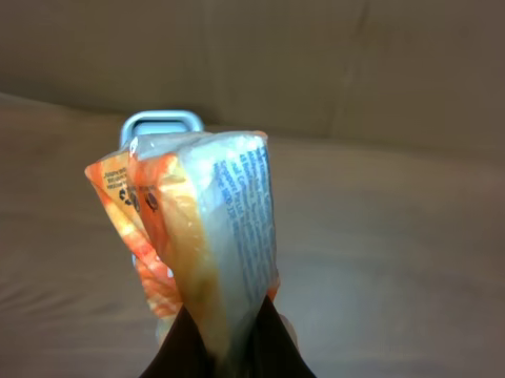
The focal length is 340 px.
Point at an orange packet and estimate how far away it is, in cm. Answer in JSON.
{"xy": [201, 219], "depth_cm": 6.4}
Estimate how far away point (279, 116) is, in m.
0.437
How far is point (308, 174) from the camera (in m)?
0.441
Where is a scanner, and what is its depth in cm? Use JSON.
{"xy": [161, 124], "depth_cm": 37.7}
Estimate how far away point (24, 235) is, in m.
0.428
